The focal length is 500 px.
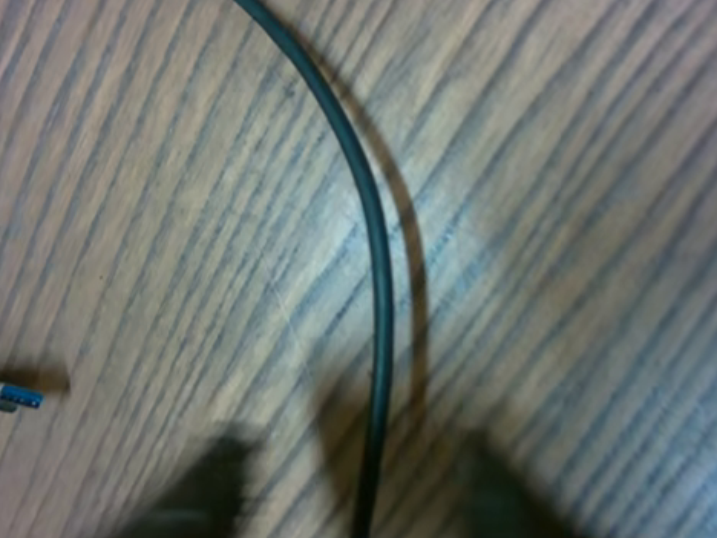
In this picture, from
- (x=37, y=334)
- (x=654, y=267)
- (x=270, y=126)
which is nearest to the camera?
(x=654, y=267)

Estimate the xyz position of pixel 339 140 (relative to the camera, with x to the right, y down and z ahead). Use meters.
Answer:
(-0.005, -0.031, 0.119)

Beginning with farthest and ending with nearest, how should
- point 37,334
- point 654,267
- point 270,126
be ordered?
point 37,334, point 270,126, point 654,267

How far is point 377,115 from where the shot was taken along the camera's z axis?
4.81 inches

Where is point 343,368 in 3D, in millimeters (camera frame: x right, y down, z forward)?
(-4, 25, 126)

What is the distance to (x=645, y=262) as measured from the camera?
0.107 meters

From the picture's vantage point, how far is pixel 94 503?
0.482 feet

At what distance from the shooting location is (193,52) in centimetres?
13.6

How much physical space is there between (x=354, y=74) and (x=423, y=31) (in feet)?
0.063

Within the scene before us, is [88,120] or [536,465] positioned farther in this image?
[88,120]

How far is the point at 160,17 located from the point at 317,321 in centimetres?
9.6

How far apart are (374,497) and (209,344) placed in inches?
2.32

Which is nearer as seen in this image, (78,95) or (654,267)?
(654,267)

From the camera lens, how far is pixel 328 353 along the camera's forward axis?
12.7cm

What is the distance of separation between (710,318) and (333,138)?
0.094 meters

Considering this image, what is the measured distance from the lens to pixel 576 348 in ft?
0.364

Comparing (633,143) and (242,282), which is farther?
(242,282)

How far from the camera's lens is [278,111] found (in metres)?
0.129

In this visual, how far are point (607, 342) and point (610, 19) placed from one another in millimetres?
71

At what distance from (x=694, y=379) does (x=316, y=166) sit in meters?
0.099

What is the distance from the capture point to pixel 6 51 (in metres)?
0.153

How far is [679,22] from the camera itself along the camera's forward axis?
0.104m

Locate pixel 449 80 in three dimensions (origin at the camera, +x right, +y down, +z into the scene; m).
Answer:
(0.022, -0.045, 0.117)
